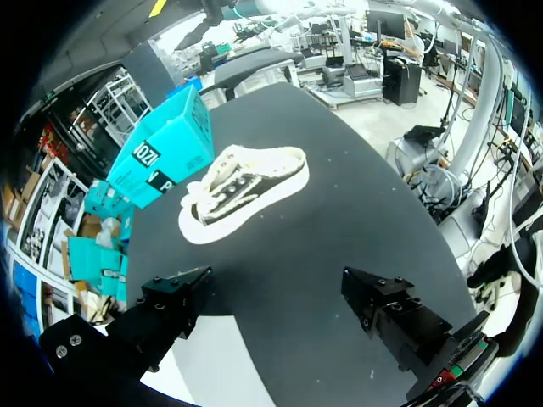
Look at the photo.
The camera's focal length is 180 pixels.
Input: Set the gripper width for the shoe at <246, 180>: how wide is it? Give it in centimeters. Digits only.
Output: 11.7
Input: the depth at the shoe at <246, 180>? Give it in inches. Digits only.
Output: 9.7
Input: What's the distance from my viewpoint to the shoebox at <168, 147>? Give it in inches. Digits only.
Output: 13.6
